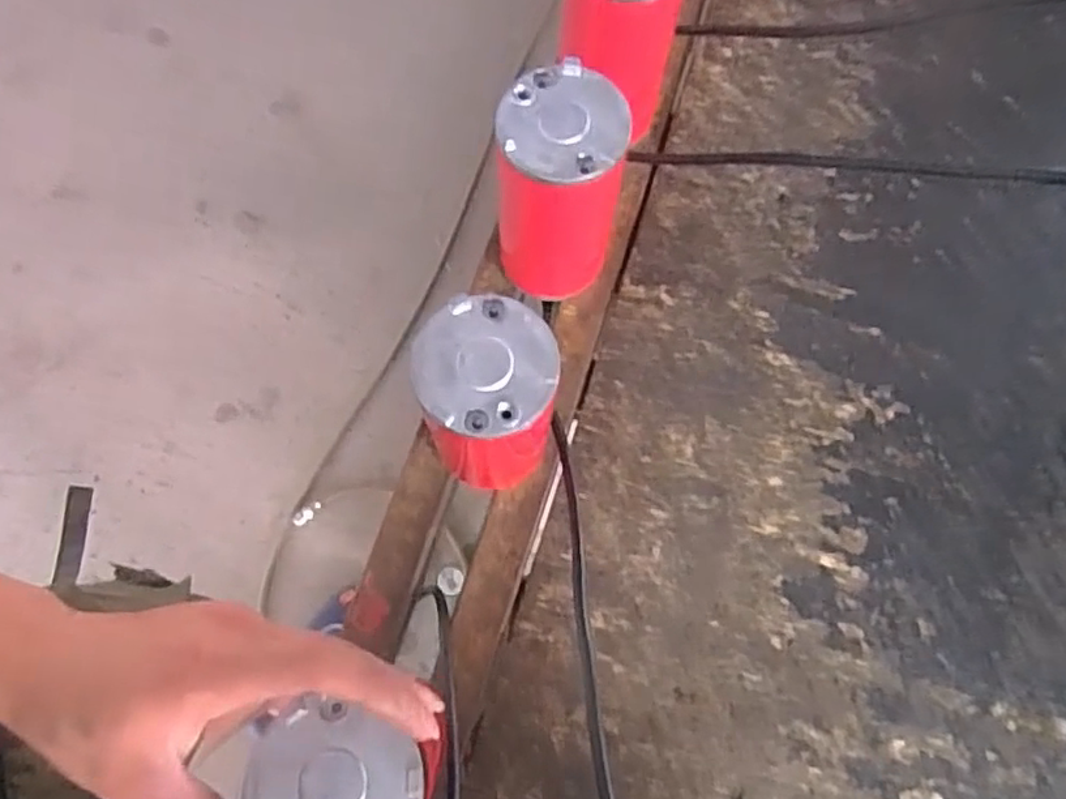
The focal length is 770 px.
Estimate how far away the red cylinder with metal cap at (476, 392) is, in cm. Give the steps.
Opposite edges: (488, 293), (488, 492)
True size ≈ 12.2 cm
Size in the image = 492 - 293 = 199 px
Depth = focal length * true size / size in the image = 770 * 12.2 / 199 = 47.2 cm
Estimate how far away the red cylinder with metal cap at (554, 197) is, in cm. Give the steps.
Opposite edges: (568, 61), (548, 301)
True size ≈ 16.0 cm
Size in the image = sqrt((568 - 548)^2 + (301 - 61)^2) = 241 px
Depth = focal length * true size / size in the image = 770 * 16.0 / 241 = 51.1 cm
